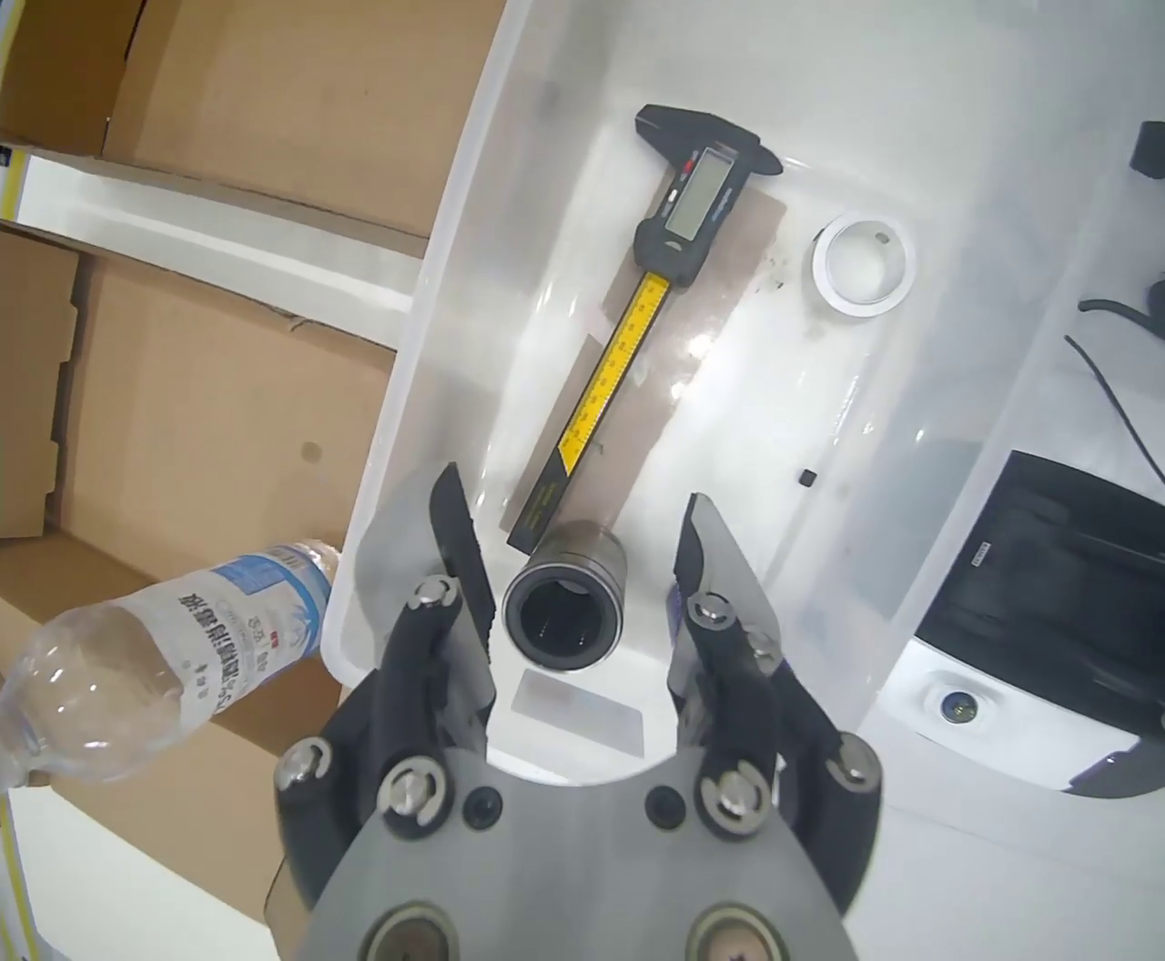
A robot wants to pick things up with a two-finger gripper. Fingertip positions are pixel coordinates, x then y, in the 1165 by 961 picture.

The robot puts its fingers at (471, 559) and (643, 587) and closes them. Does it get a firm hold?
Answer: No

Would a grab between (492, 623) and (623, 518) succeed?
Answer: Yes

